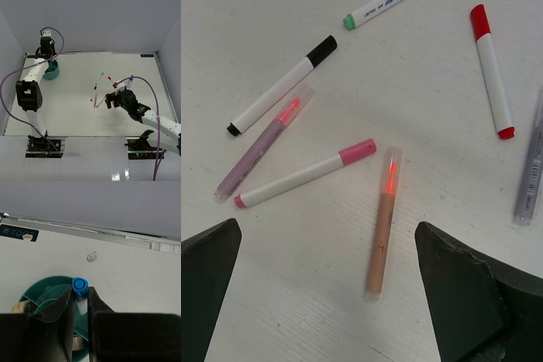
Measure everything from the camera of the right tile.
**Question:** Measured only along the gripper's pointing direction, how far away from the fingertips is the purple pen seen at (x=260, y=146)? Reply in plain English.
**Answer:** About 11.0cm, forward only.

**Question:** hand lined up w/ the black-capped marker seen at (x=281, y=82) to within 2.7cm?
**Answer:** No

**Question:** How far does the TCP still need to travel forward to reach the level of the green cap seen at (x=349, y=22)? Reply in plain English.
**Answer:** Roughly 21.1cm ahead of the tips.

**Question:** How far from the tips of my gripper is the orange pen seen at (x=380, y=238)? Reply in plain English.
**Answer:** It's 9.6cm.

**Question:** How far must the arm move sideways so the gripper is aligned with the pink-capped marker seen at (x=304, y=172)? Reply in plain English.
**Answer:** Roughly 2.3cm left.

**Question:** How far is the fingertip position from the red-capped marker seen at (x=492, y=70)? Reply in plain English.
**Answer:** Approximately 21.2cm.

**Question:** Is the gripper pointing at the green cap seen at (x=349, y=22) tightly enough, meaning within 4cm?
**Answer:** Yes

